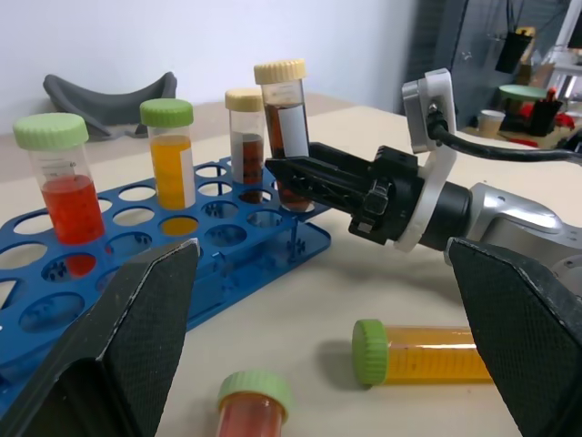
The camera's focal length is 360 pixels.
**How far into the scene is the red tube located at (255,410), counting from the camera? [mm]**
About 157 mm.

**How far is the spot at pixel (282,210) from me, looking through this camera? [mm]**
I'd estimate 275 mm.

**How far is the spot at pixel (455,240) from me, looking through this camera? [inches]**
Looks like 3.8 in.

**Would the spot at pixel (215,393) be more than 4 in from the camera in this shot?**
Yes

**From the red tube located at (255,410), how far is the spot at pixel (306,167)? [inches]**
I'd say 5.9 in.

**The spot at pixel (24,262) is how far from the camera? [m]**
It's 0.227 m away.

